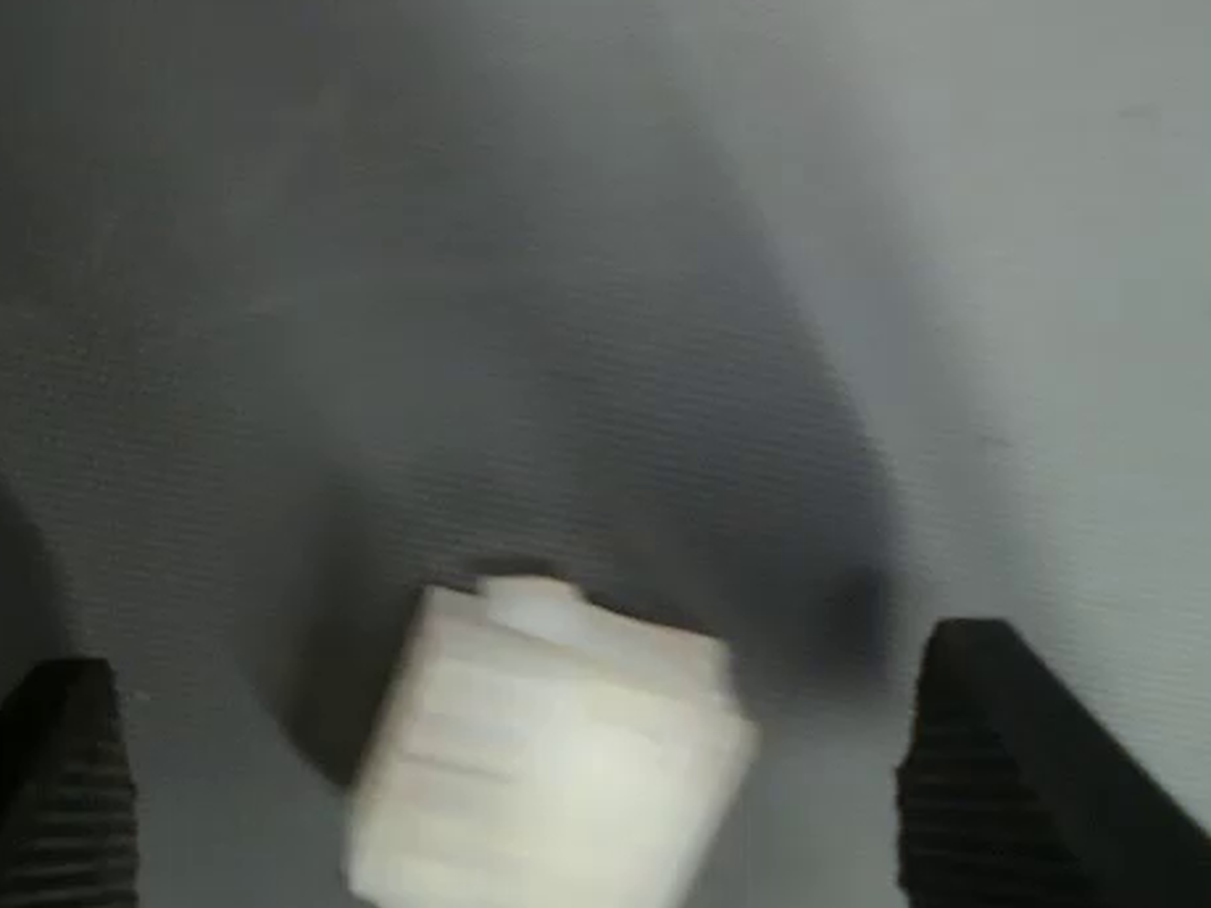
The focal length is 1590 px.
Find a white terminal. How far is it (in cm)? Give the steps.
Position in the image: (564, 743)
Opposite edges: (382, 718), (711, 837)
Span in pixels = √((711 - 382)² + (837 - 718)²) = 350 px
True span ≈ 2.6 cm
Distance = focal length × true span / span in pixels = 1590 × 2.6 / 350 = 11.8 cm
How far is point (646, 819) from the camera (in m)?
0.118
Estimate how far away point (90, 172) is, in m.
0.109
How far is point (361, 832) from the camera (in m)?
0.119
